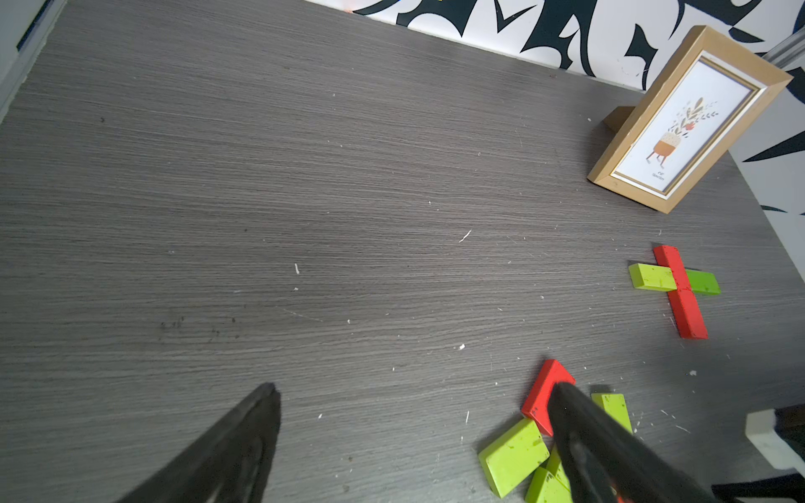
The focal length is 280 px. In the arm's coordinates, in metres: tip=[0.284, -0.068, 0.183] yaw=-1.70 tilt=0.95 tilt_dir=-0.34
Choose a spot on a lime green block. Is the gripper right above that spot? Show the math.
Lime green block: at (512, 456)
Going straight down, the gripper lands at: (355, 393)
Error right in the image ≈ 0.138 m
Error up in the image ≈ -0.048 m
Image right, in the arm's axes = (cos(yaw), sin(yaw)) = (cos(-1.70), sin(-1.70)) = (-0.129, -0.992)
Image up, in the arm's axes = (-sin(yaw), cos(yaw)) = (0.992, -0.129)
Move = error right · image right + error up · image up = 0.138 · (-0.129, -0.992) + (-0.048) · (0.992, -0.129) = (-0.065, -0.131) m
New position = tip + move = (0.284, -0.068) + (-0.065, -0.131) = (0.219, -0.199) m
Distance to move = √((-0.065)² + (-0.131)²) = 0.146 m
Lined up (within 0.02 m)? 0.146 ≥ 0.02, so no
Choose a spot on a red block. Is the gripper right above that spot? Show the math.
Red block: at (538, 395)
Going straight down, the gripper lands at: (355, 393)
Error right in the image ≈ 0.173 m
Error up in the image ≈ -0.004 m
Image right, in the arm's axes = (cos(yaw), sin(yaw)) = (cos(-1.70), sin(-1.70)) = (-0.129, -0.992)
Image up, in the arm's axes = (-sin(yaw), cos(yaw)) = (0.992, -0.129)
Move = error right · image right + error up · image up = 0.173 · (-0.129, -0.992) + (-0.004) · (0.992, -0.129) = (-0.026, -0.171) m
New position = tip + move = (0.284, -0.068) + (-0.026, -0.171) = (0.258, -0.239) m
Distance to move = √((-0.026)² + (-0.171)²) = 0.173 m
Lined up (within 0.02 m)? 0.173 ≥ 0.02, so no
